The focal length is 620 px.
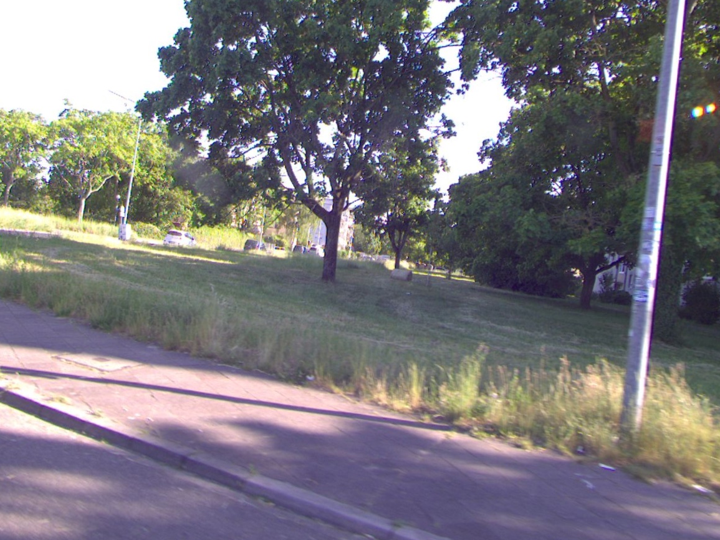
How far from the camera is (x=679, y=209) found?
1272 centimetres

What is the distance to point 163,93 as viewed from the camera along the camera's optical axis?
76.3 feet

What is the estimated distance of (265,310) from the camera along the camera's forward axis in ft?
38.4

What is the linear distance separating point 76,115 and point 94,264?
186 feet

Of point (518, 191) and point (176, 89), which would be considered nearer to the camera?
point (518, 191)

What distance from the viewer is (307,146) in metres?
23.6

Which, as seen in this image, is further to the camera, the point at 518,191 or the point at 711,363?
the point at 518,191

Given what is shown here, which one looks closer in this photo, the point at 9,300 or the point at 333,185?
the point at 9,300

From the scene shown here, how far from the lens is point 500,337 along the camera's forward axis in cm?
1488

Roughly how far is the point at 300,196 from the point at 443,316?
6.38 meters

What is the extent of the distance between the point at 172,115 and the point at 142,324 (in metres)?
19.3

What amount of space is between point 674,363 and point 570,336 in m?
3.39

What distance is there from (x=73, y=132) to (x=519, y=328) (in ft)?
170

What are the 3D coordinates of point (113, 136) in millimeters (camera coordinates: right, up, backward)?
(-22763, 11763, -55222)

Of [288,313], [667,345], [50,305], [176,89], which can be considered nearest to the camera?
[50,305]

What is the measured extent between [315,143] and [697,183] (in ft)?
44.7

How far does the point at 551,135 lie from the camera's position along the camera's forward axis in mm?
16452

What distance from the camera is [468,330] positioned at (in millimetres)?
15326

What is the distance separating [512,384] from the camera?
7.47m

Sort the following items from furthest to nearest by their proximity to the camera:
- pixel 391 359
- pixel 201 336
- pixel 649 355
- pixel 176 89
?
pixel 176 89 > pixel 391 359 > pixel 201 336 > pixel 649 355

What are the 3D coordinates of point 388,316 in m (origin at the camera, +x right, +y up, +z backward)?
(0.72, -1.16, -16.01)

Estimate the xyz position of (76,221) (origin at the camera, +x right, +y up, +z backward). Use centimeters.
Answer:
(-2729, 454, -5770)

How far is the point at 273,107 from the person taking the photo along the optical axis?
2480 cm
